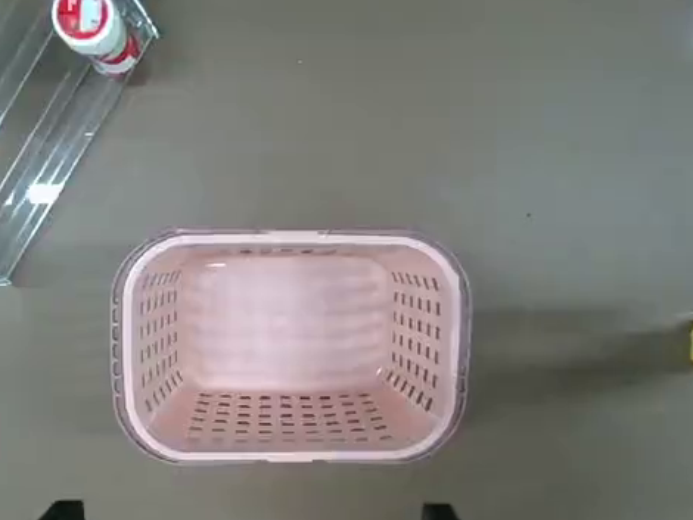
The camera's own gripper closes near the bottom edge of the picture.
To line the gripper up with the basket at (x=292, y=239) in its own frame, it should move 0.007 m to the right and 0.081 m up.
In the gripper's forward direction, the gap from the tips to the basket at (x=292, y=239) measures 0.332 m.
